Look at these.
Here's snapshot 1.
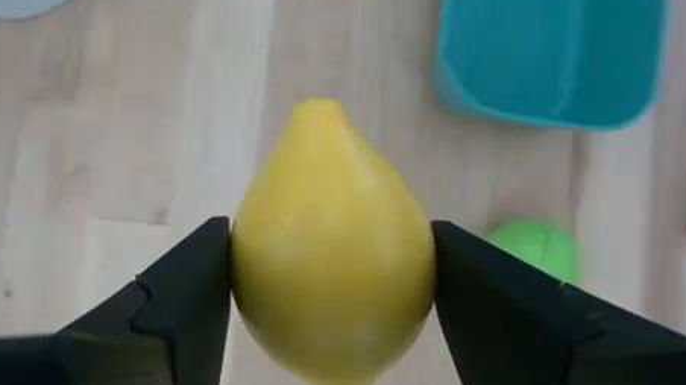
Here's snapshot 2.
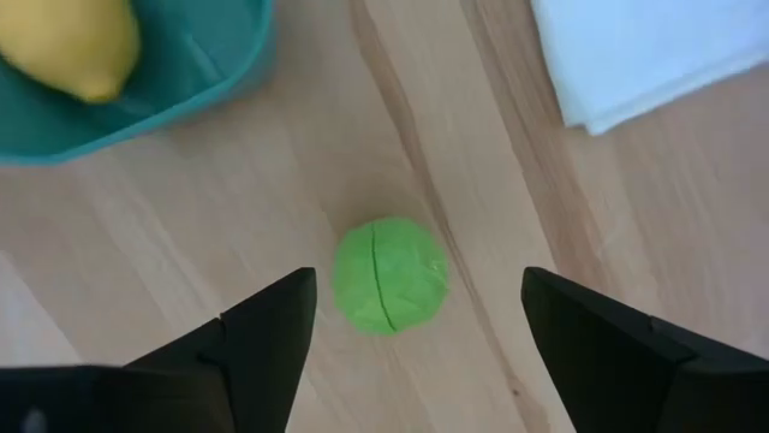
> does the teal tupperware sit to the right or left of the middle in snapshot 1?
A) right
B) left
A
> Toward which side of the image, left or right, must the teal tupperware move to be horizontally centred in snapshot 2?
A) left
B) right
B
